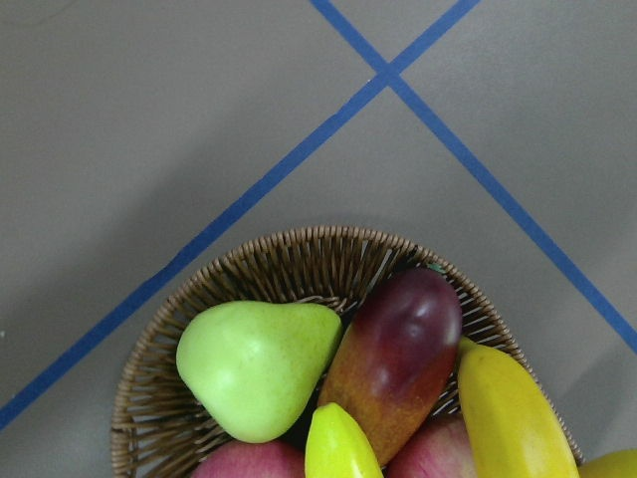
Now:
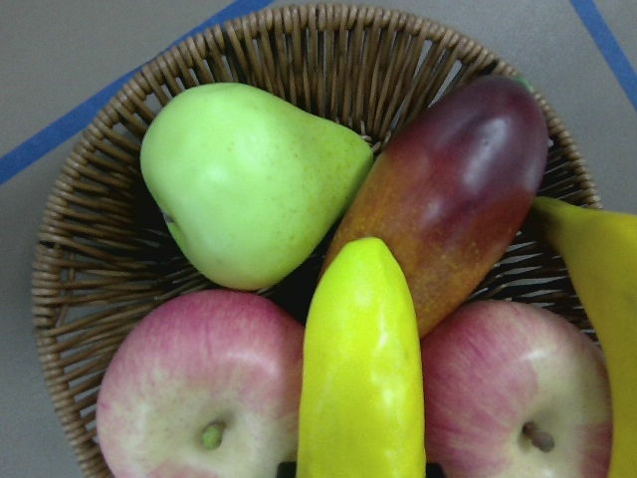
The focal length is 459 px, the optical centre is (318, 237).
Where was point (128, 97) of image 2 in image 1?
[161, 318]
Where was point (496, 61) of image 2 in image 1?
[416, 247]
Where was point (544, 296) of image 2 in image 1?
hidden
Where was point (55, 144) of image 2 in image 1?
[105, 338]
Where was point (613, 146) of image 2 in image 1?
[524, 266]
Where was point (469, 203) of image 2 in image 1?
[405, 375]
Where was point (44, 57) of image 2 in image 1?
[88, 275]
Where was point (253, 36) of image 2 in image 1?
[242, 259]
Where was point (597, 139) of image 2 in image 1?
[511, 263]
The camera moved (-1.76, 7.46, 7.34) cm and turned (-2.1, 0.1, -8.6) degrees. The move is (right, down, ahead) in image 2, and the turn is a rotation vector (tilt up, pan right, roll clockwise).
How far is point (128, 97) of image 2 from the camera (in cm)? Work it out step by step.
In image 1: (161, 318)
Lens distortion: small
Corrected for the turn = (161, 318) rotated by (2.1, -0.1, 8.6) degrees = (152, 277)
Parallax in y = 277 − 97 = 180 px
Pixels from centre = 277 − 237 = 40 px
Depth = (focal length × move down − pixels from centre × move ahead) / parallax = (459 × 7.46 − 40 × 7.34) / 180 = (3424.14 − 293.6) / 180 = 3130.54 / 180 = 17.4 cm
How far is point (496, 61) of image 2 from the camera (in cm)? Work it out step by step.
In image 1: (416, 247)
Lens distortion: small
Corrected for the turn = (416, 247) rotated by (2.1, -0.1, 8.6) degrees = (414, 245)
Parallax in y = 245 − 61 = 184 px
Pixels from centre = 245 − 237 = 8 px
Depth = (focal length × move down − pixels from centre × move ahead) / parallax = (459 × 7.46 − 8 × 7.34) / 184 = (3424.14 − 58.72) / 184 = 3365.42 / 184 = 18.3 cm
